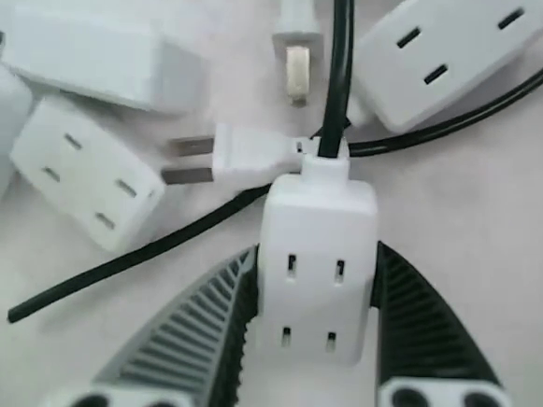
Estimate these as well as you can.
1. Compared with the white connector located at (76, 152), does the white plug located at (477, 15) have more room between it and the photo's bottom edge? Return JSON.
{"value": "yes"}
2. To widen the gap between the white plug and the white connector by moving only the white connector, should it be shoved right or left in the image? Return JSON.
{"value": "left"}
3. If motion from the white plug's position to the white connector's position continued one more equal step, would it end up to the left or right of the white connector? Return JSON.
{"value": "left"}
